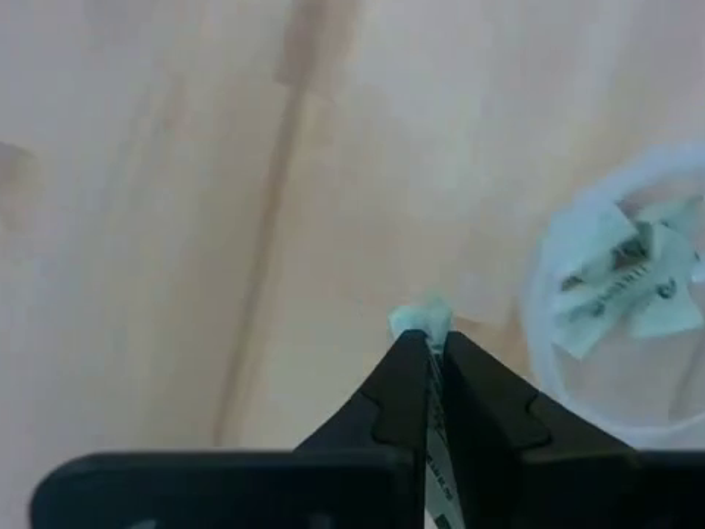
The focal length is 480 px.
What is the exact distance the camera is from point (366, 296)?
198 millimetres

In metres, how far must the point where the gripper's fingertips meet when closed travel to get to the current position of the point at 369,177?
0.098

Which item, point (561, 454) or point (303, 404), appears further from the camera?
point (303, 404)

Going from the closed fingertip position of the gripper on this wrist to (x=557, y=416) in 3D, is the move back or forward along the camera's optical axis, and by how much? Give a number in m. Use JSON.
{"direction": "back", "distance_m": 0.044}

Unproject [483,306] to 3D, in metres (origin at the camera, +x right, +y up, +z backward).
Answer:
(0.057, -0.018, -0.201)

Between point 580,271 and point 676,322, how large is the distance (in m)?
0.053

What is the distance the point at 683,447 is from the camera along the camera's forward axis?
8.37 inches

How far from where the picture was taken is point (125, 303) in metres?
0.194

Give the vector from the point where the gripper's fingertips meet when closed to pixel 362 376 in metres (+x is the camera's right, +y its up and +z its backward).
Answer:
(-0.014, -0.028, -0.097)

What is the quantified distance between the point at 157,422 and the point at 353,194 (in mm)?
125

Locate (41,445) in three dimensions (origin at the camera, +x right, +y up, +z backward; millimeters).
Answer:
(-128, -75, -204)

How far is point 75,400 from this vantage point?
20.1cm

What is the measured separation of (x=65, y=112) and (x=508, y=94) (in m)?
0.166

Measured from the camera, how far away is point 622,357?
0.674ft

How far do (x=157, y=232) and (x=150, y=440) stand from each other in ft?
0.290

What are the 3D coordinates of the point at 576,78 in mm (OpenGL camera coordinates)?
(90, 75, -184)

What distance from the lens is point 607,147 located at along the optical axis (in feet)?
0.622

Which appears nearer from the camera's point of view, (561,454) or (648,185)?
(561,454)

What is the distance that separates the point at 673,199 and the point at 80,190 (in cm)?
24.1

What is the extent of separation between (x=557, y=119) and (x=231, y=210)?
0.444 ft

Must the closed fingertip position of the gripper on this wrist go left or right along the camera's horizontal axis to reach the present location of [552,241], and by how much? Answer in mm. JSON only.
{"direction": "right", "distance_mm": 65}

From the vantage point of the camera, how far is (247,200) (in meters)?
0.188

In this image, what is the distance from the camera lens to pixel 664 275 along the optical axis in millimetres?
191

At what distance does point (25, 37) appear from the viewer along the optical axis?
0.574ft

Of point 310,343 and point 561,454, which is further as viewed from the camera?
point 310,343
